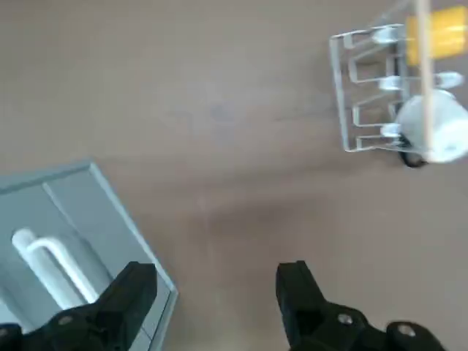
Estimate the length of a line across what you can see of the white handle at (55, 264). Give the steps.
Actual span ≈ 4.5 cm
Edges: (39, 278), (70, 254)
Span in pixels = √((70 − 39)² + (278 − 254)²) = 39 px
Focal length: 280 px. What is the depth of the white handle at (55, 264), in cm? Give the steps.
Depth = focal length × actual span ÷ span in pixels = 280 × 4.5 ÷ 39 = 32.3 cm
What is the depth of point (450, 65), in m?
0.558
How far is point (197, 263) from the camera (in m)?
0.624
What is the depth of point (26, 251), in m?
0.336
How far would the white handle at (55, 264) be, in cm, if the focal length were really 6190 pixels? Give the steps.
Depth = focal length × actual span ÷ span in pixels = 6190 × 4.5 ÷ 39 = 714.2 cm
